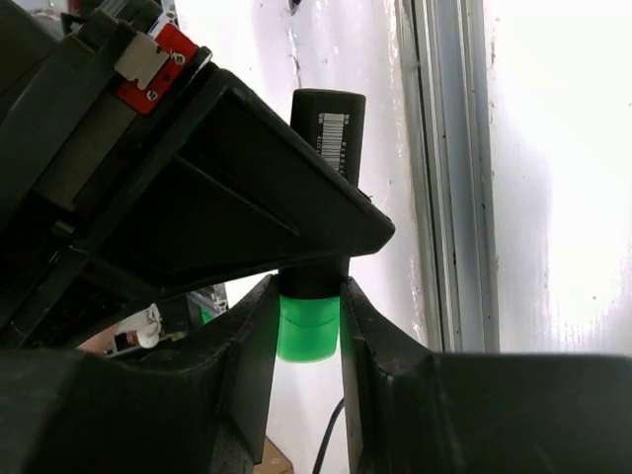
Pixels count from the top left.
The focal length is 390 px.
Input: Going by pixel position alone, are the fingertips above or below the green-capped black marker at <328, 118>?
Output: below
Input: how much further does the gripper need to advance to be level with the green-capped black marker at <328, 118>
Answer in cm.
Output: 2.6 cm
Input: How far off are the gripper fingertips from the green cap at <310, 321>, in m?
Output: 0.014 m
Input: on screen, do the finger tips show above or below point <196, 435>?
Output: above
